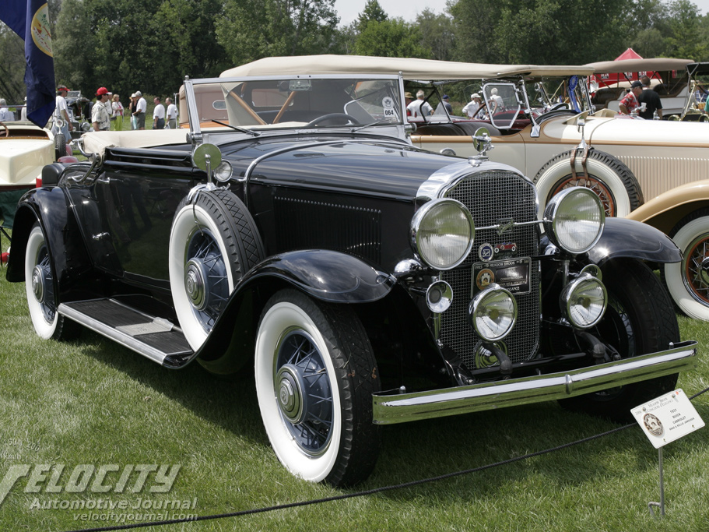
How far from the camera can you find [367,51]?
1733 inches

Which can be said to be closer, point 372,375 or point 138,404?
point 372,375

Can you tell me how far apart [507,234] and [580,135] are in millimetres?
4964

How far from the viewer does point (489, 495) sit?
280 centimetres

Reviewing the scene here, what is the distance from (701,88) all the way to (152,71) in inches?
1518

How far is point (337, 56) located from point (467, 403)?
24.9 feet

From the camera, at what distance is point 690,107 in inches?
602

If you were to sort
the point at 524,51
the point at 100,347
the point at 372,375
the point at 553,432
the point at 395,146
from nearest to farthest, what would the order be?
1. the point at 372,375
2. the point at 553,432
3. the point at 395,146
4. the point at 100,347
5. the point at 524,51

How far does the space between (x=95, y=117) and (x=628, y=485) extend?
16710 millimetres

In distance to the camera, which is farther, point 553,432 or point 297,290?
point 553,432

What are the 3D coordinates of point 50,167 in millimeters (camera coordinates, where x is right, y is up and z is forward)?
(-2354, 758, 5530)

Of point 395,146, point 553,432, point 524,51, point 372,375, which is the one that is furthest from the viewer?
point 524,51

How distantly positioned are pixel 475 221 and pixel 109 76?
50.7 m

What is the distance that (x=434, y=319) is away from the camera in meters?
2.96

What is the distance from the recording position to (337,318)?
2.75 meters

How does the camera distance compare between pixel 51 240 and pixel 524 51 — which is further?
pixel 524 51

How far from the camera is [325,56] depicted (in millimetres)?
9451

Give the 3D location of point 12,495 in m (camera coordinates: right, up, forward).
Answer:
(-1.40, -0.94, 2.92)

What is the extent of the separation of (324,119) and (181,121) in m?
4.72

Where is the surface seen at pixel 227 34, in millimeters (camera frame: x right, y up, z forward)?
(-7425, 13525, 41917)

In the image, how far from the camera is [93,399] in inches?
159

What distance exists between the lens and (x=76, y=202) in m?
4.99

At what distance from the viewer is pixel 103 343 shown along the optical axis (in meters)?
5.10
